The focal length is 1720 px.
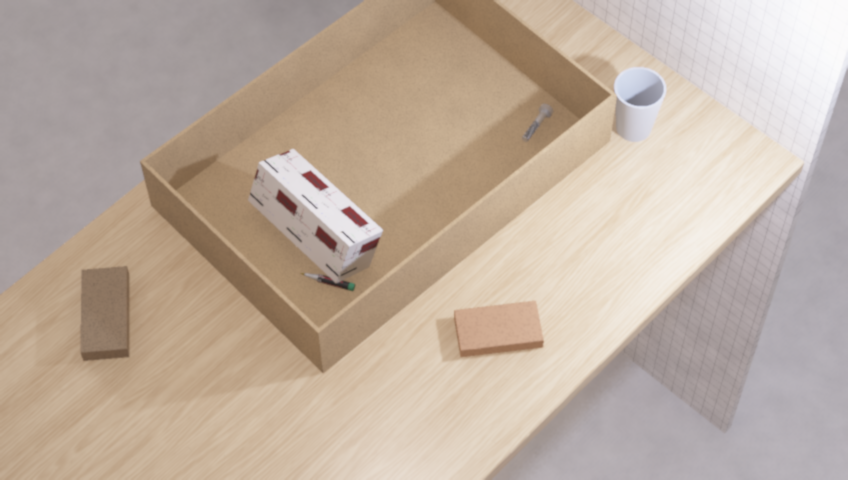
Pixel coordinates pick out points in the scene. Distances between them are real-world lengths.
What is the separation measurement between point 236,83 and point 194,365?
1.563m

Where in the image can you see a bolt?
(537,122)

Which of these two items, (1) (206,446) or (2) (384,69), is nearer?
(1) (206,446)

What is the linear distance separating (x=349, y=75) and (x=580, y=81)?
0.382 m

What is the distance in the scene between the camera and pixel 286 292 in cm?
255.8

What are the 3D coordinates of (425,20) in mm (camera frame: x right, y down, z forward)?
(2, -361, 2835)

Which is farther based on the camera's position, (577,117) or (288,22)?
(288,22)

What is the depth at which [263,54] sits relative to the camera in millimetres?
4005

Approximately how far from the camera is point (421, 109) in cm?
273.7

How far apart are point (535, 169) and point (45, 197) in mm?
1585

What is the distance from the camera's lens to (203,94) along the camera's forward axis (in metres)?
3.943

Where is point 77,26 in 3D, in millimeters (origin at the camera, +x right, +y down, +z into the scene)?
(-815, -502, 4053)

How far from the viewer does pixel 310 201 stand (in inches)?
99.72

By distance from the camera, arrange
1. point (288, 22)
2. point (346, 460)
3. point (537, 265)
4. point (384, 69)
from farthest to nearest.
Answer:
point (288, 22) > point (384, 69) > point (537, 265) > point (346, 460)

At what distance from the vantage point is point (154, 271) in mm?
2583

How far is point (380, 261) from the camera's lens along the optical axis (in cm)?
258.6

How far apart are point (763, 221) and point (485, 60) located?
0.540 metres

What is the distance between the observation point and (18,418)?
245.3cm
